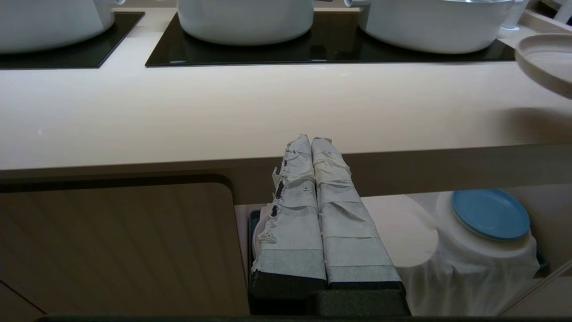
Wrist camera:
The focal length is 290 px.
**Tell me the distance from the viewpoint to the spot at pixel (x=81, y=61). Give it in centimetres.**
56.8 centimetres.

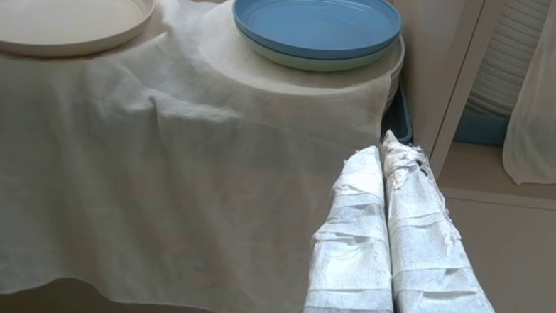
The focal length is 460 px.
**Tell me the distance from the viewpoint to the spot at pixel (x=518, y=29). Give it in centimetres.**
43.6 centimetres.

